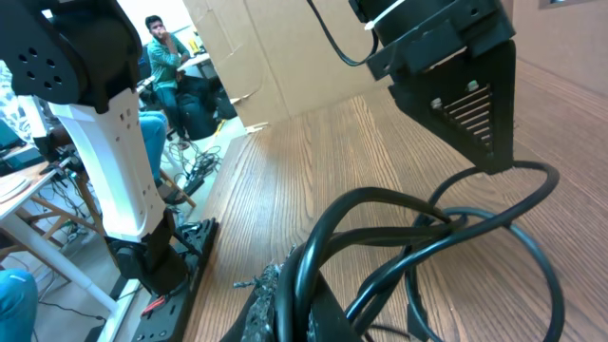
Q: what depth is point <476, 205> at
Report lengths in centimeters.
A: Around 44.6 centimeters.
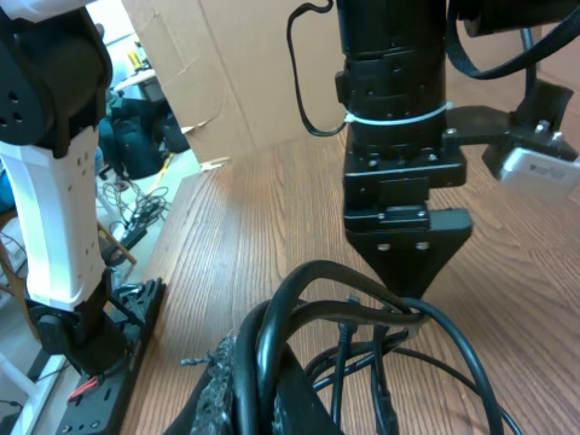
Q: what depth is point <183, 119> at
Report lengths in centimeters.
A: Around 91.1 centimeters.
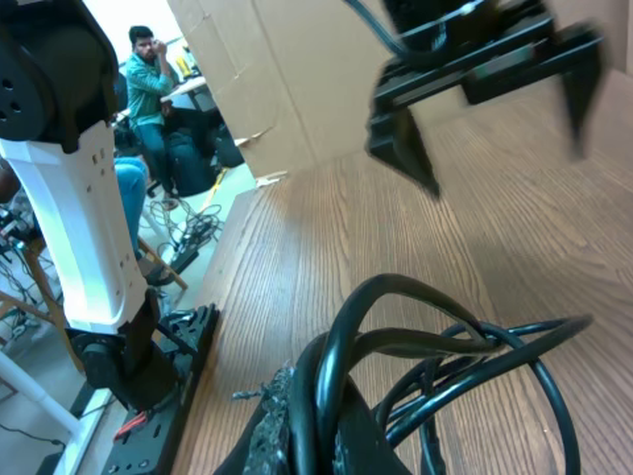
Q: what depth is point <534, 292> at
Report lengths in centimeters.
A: Around 45.1 centimeters.
